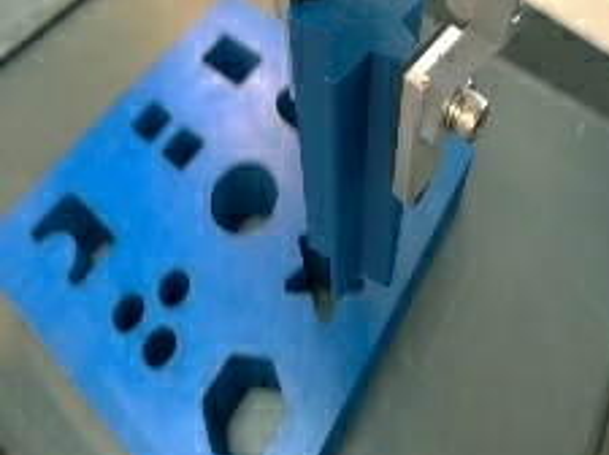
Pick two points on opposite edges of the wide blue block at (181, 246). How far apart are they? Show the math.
Physical size ≈ 23.1 cm
Edges: (58, 164), (369, 372)
Size in the image = √((369 − 58)² + (372 − 164)²) = 374 px
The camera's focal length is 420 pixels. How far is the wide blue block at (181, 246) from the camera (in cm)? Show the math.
Distance from the camera = focal length × physical size ÷ size in the image = 420 × 23.1 ÷ 374 = 25.9 cm
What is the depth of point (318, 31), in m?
0.118
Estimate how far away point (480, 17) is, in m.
0.102
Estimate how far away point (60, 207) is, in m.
0.274
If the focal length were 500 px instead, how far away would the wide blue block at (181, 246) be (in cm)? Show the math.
Distance from the camera = focal length × physical size ÷ size in the image = 500 × 23.1 ÷ 374 = 30.9 cm
